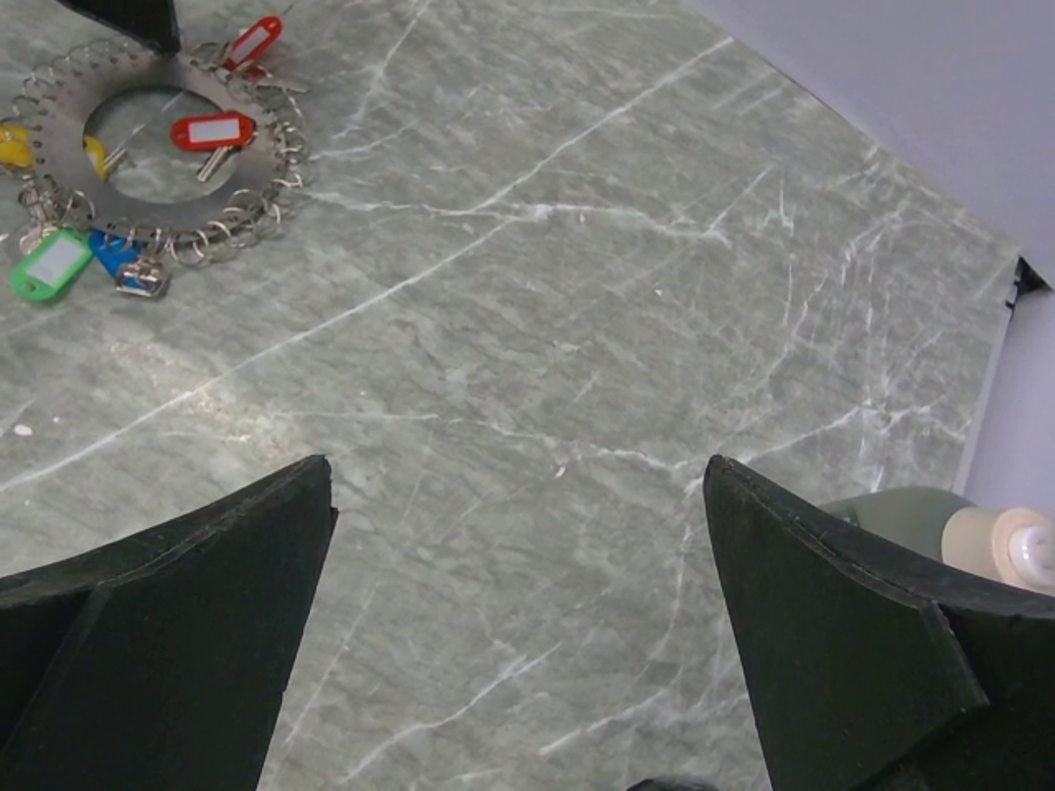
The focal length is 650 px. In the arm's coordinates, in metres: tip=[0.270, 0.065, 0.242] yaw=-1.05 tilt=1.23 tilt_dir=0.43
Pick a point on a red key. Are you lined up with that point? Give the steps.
Red key: at (225, 131)
Going straight down, the gripper lands at: (429, 562)
Error right in the picture ~ -0.146 m
Error up in the picture ~ 0.259 m
Picture right, in the arm's axes = (cos(yaw), sin(yaw)) = (cos(-1.05), sin(-1.05)) = (0.498, -0.867)
Picture up, in the arm's axes = (-sin(yaw), cos(yaw)) = (0.867, 0.498)
Move = error right * picture right + error up * picture up = -0.146 * (0.498, -0.867) + 0.259 * (0.867, 0.498) = (0.152, 0.256) m
New position = tip + move = (0.270, 0.065) + (0.152, 0.256) = (0.422, 0.321) m
Length of the move = sqrt(0.152**2 + 0.256**2) = 0.298 m
Lined up (within 0.02 m)? 0.298 >= 0.02, so no
